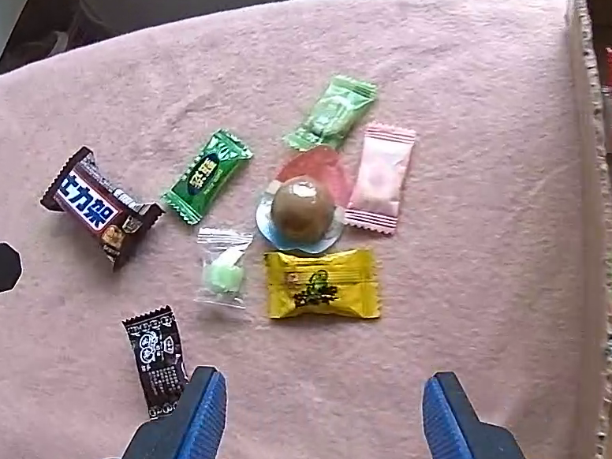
- the yellow packet at <332, 284> span across (m): 0.02
- the yellow packet at <332, 284> tip-to-tip length (m): 0.05
- the dark green packet at <192, 195> distance to camera (m): 0.23
- camera-to-yellow packet at <332, 284> distance (m): 0.20
- the pale green packet at <345, 95> depth (m): 0.22
